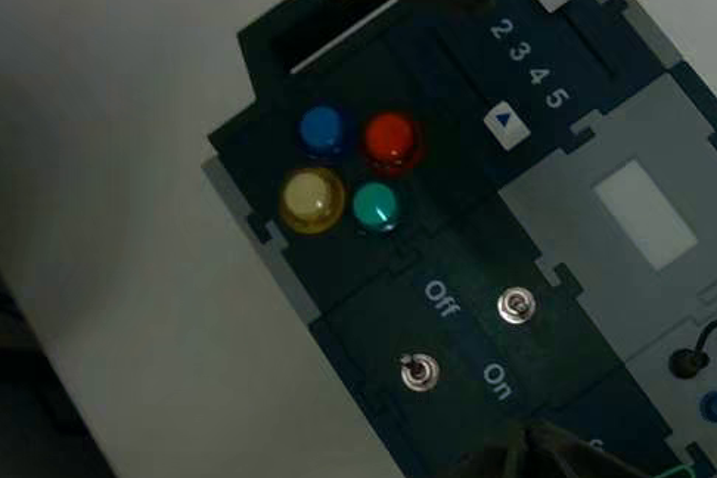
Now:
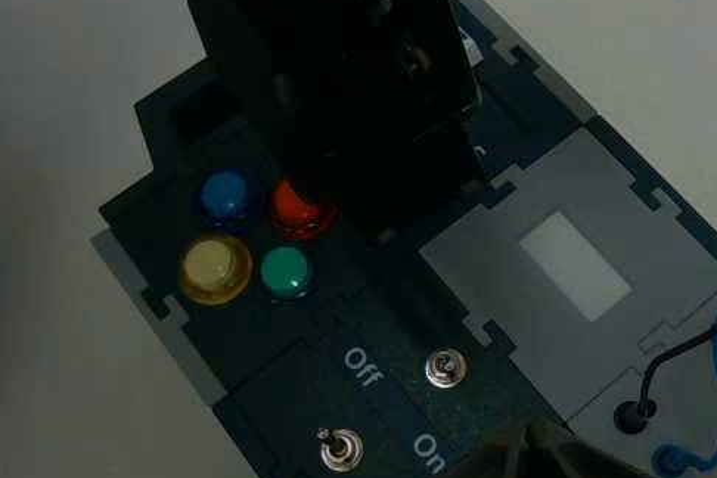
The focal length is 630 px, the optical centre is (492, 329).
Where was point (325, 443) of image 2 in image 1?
[406, 366]
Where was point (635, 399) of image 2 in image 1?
[690, 347]
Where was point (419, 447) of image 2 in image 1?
[489, 375]
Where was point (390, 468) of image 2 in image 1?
[462, 391]
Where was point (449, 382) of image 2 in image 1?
[519, 319]
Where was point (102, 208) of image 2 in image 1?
[210, 136]
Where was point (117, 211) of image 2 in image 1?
[223, 139]
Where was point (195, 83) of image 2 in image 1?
[297, 11]
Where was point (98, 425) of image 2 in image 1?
[203, 326]
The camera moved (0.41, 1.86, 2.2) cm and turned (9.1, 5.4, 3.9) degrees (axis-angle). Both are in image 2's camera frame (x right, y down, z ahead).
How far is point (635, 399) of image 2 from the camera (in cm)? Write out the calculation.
Same point in image 1: (690, 347)
Lens distortion: small
Corrected for the turn = (690, 347) rotated by (-9.1, -5.4, -3.9) degrees = (633, 435)
Shift in y = 435 - 399 = 36 px
Pixels from centre = 435 - 329 = 106 px
Depth = (focal length * move down - pixels from centre * move ahead) / shift = (630 * 1.86 - 106 * 2.2) / 36 = (1171.8 - 233.2) / 36 = 938.6 / 36 = 26.1 cm
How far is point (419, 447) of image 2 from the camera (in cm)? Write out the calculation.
Same point in image 1: (489, 375)
Lens distortion: small
Corrected for the turn = (489, 375) rotated by (-9.1, -5.4, -3.9) degrees = (435, 480)
Shift in y = 480 - 447 = 33 px
Pixels from centre = 480 - 329 = 151 px
Depth = (focal length * move down - pixels from centre * move ahead) / shift = (630 * 1.86 - 151 * 2.2) / 33 = (1171.8 - 332.2) / 33 = 839.6 / 33 = 25.4 cm
